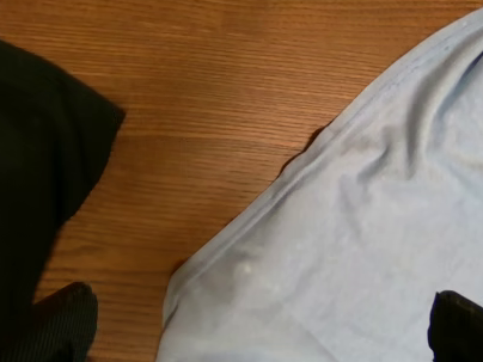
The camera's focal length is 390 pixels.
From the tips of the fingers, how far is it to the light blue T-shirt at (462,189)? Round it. It measures 27 centimetres.
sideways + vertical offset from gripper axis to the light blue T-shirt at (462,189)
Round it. Move 16 centimetres right and 8 centimetres down.
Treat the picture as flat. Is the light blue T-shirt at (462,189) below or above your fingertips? In the picture, the light blue T-shirt at (462,189) is above the fingertips.
